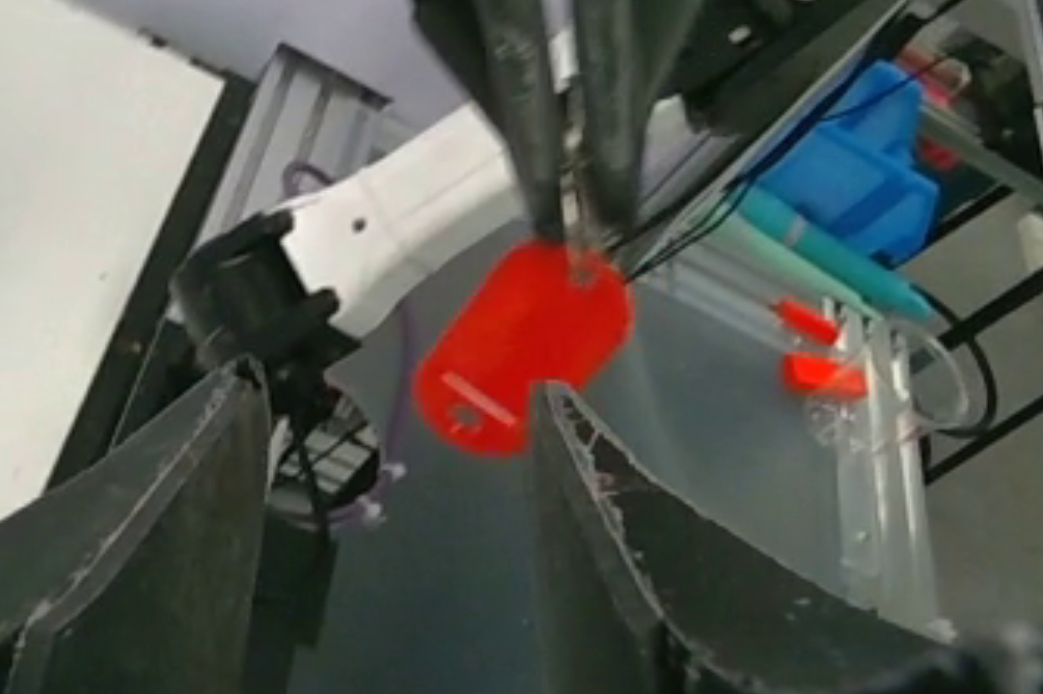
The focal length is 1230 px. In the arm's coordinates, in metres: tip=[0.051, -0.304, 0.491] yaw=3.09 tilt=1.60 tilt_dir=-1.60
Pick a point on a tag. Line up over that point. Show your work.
Tag: pixel (549, 315)
Going straight down, the gripper lands: below the picture
Gap right in the picture ≈ 0.029 m
Gap up in the picture ≈ 0.031 m
Picture right, in the arm's axes = (cos(yaw), sin(yaw)) = (cos(3.09), sin(3.09)) = (-0.999, 0.052)
Picture up, in the arm's axes = (-sin(yaw), cos(yaw)) = (-0.052, -0.999)
Move = gap right · picture right + gap up · picture up = 0.029 · (-0.999, 0.052) + 0.031 · (-0.052, -0.999) = (-0.031, -0.029) m
Goal = tip + move = (0.051, -0.304) + (-0.031, -0.029) = (0.020, -0.333) m
Length of the move = √((-0.031)² + (-0.029)²) = 0.042 m
Already lined up (within 0.02 m)? 0.042 ≥ 0.02, so no
